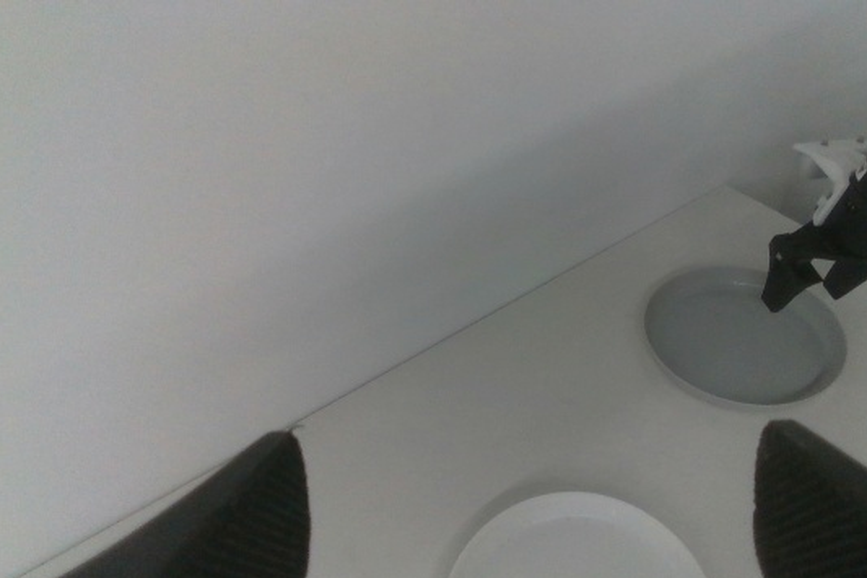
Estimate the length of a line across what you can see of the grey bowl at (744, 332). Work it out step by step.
Physical span ≈ 18.5 cm
Edges: (653, 294), (831, 378)
Span in the image = sqrt((831 - 653)^2 + (378 - 294)^2) = 197 px
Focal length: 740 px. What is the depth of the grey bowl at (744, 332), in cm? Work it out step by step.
Distance from the camera = focal length * physical span / span in the image = 740 * 18.5 / 197 = 69.5 cm
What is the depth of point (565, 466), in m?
0.652
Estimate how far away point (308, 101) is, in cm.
50.7
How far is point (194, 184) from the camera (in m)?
0.488
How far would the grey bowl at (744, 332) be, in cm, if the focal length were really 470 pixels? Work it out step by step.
Distance from the camera = focal length * physical span / span in the image = 470 * 18.5 / 197 = 44.1 cm
